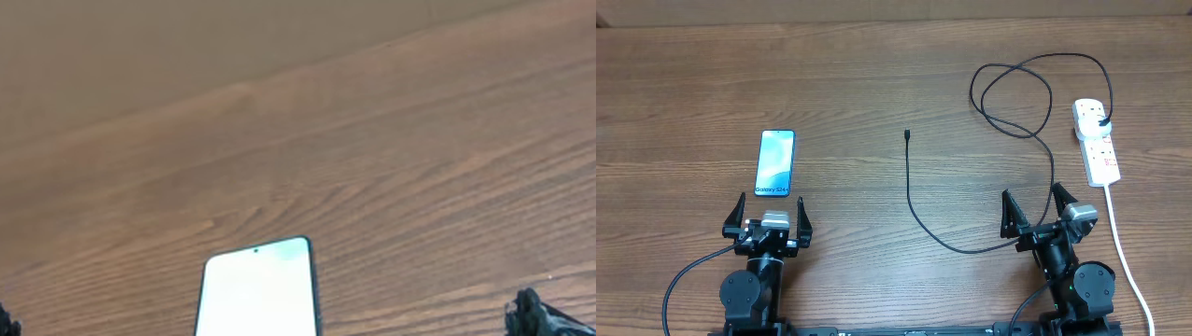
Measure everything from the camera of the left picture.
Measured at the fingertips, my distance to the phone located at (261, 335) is 0.215 meters.
